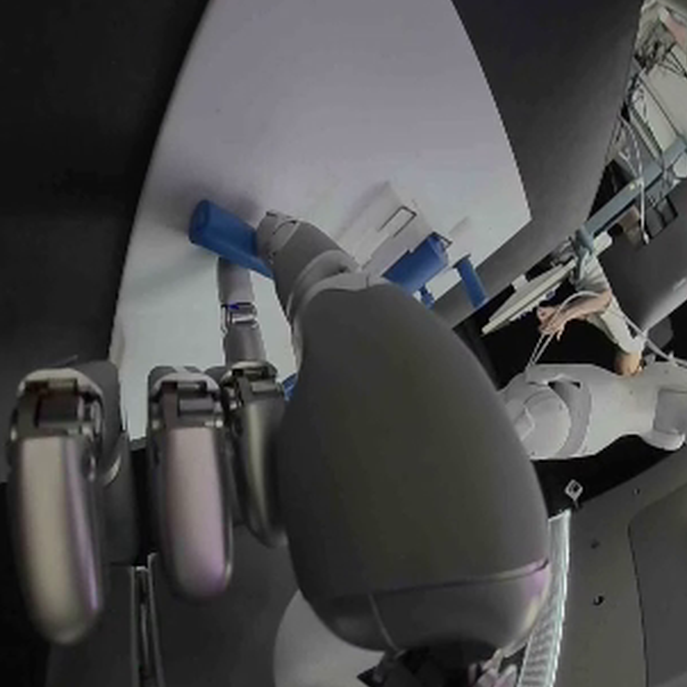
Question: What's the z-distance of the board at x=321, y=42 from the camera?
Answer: 0.078 m

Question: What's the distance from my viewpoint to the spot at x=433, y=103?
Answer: 0.122 m

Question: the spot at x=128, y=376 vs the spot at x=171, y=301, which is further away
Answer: the spot at x=128, y=376

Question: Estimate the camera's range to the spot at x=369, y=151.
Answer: 0.129 m

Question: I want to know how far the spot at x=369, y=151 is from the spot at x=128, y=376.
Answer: 0.187 m

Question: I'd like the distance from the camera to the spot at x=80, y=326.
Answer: 0.119 m

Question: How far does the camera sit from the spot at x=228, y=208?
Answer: 0.115 m

